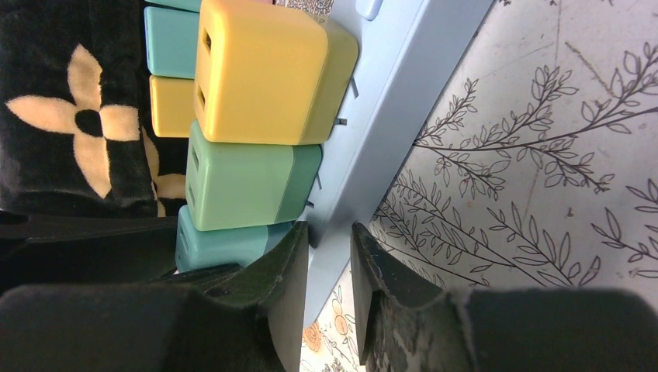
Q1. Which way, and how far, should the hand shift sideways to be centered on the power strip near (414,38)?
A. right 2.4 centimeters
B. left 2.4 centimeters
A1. A

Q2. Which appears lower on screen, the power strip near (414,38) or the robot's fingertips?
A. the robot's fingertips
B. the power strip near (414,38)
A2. A

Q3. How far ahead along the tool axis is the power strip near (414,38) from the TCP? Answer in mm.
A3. 10 millimeters

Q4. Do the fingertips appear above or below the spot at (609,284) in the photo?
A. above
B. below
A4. A

